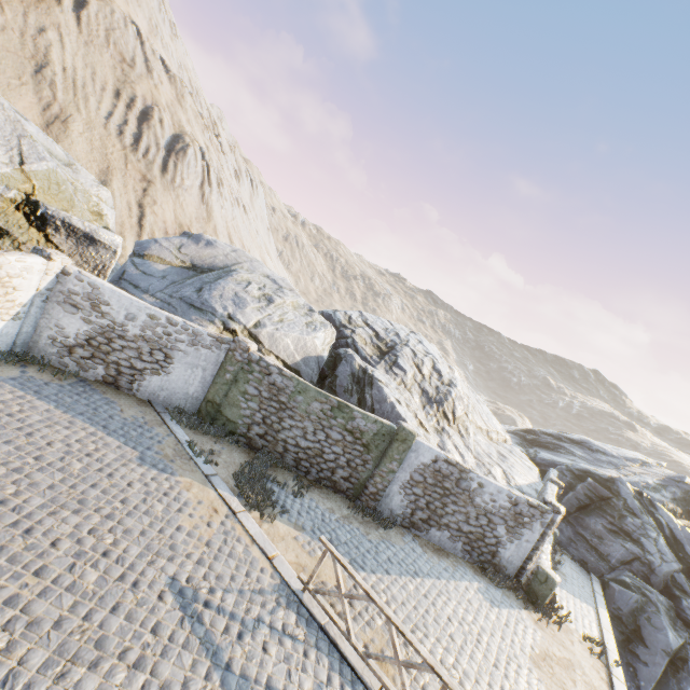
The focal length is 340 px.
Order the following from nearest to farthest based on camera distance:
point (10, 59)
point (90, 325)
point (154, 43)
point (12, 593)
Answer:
point (12, 593) < point (90, 325) < point (10, 59) < point (154, 43)

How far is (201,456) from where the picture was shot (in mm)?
9906

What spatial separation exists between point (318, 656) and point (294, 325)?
11016 millimetres

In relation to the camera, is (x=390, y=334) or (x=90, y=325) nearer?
(x=90, y=325)

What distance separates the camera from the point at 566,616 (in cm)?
1154

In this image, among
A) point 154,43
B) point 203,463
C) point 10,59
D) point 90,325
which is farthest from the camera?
point 154,43

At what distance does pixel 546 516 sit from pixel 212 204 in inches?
1548

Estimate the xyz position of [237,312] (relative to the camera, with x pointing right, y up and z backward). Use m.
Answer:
(-4.14, 1.27, -13.31)

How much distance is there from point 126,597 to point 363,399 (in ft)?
32.5

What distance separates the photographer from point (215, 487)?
29.8ft

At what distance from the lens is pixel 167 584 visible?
6.14 m

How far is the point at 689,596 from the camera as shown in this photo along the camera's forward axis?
51.2ft

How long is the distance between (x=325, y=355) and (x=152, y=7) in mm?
66335

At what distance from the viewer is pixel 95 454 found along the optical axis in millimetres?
8148

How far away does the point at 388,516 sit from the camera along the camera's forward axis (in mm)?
11922

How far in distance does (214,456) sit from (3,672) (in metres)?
6.29

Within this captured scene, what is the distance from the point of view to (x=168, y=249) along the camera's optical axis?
15648mm

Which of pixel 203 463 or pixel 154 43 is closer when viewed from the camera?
pixel 203 463

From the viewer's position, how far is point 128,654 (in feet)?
16.2

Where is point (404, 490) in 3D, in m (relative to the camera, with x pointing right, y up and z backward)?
(2.08, -5.03, -11.98)

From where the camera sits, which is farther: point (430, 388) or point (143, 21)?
point (143, 21)

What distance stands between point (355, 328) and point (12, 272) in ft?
49.1

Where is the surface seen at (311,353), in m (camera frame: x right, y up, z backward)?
(-1.48, -0.35, -15.06)
